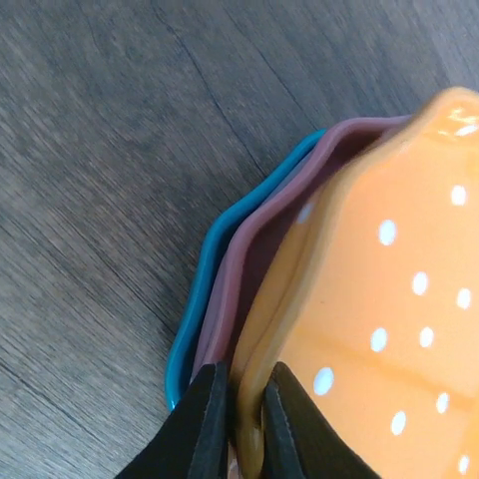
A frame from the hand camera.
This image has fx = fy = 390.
The gap from the gripper tips to the dotted orange plate near (418, 280) is around 72 mm.
